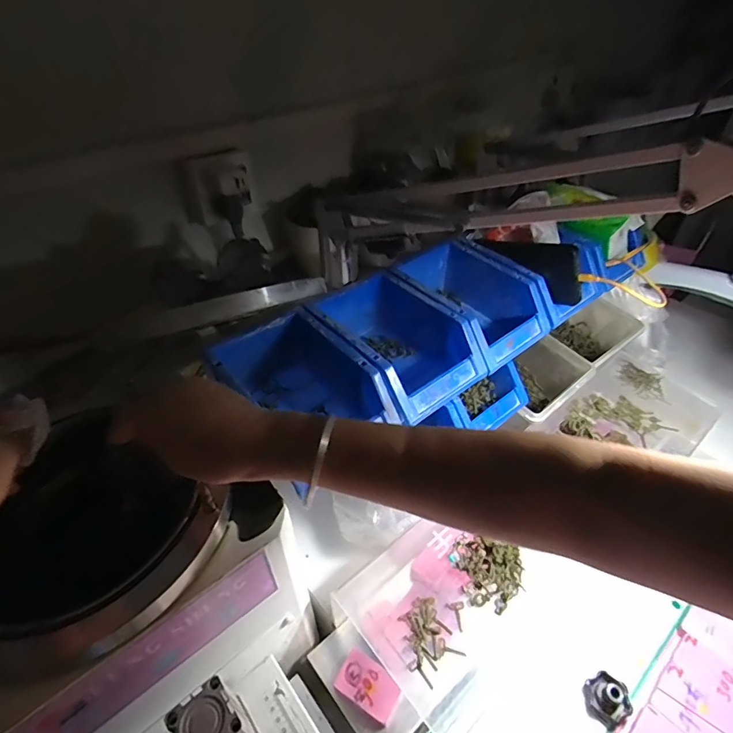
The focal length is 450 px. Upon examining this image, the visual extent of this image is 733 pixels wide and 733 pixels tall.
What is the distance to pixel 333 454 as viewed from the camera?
287 millimetres

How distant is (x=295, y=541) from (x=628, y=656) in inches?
16.33

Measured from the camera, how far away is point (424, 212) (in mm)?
426

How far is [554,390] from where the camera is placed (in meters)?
0.792

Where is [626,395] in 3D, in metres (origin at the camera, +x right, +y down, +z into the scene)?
(0.405, 0.044, 0.700)

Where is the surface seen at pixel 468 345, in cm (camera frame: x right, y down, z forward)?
(11.2, -2.3, 49.6)

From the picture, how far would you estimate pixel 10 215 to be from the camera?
598 mm

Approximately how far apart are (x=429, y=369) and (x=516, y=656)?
34.8 cm

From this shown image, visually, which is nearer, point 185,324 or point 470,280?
point 185,324

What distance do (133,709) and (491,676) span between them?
37.2 centimetres

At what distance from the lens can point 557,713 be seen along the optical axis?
19.23 inches

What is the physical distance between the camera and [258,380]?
50.2 centimetres

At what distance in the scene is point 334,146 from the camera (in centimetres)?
77.7

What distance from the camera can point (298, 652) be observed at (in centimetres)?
54.2

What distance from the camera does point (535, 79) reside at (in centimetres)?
100.2

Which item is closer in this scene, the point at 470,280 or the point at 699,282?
the point at 470,280

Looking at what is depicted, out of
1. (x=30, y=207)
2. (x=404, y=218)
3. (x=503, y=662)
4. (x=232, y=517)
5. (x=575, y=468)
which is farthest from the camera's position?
(x=30, y=207)

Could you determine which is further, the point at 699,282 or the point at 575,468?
the point at 699,282

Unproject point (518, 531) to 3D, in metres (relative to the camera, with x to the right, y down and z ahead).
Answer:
(0.095, 0.103, 0.281)

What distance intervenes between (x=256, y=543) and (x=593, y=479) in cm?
26.5

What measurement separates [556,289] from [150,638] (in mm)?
552

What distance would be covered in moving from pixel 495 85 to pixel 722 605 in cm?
118.8

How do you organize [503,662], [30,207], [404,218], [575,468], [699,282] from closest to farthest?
[575,468] < [404,218] < [503,662] < [30,207] < [699,282]
